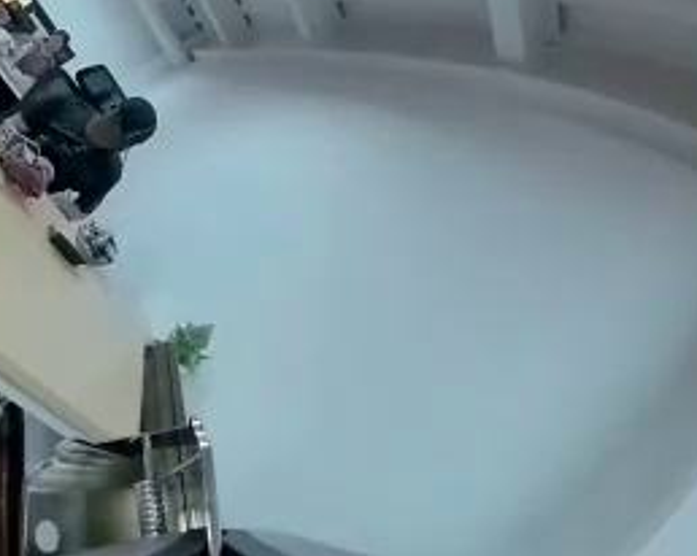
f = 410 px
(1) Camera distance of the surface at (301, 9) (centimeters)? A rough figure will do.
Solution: Roughly 285 centimeters from the viewpoint.
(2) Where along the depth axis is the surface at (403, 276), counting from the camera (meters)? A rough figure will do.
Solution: Roughly 1.29 meters from the viewpoint.
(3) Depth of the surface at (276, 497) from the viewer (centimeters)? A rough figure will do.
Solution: The depth is 87 centimeters.
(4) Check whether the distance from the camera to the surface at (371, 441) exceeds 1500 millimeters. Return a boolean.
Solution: False
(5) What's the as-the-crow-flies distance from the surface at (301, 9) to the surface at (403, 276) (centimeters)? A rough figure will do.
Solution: About 256 centimeters.
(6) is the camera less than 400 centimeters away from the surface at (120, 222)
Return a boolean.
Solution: True
